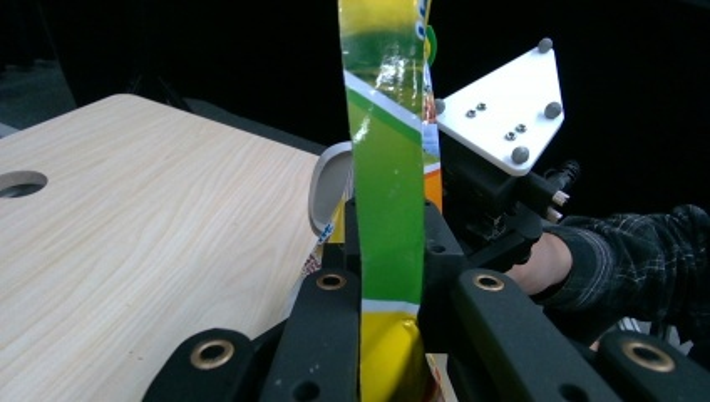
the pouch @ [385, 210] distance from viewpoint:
2.6 inches
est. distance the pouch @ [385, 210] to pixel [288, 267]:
13.0 inches
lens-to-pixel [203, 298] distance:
13.0 inches
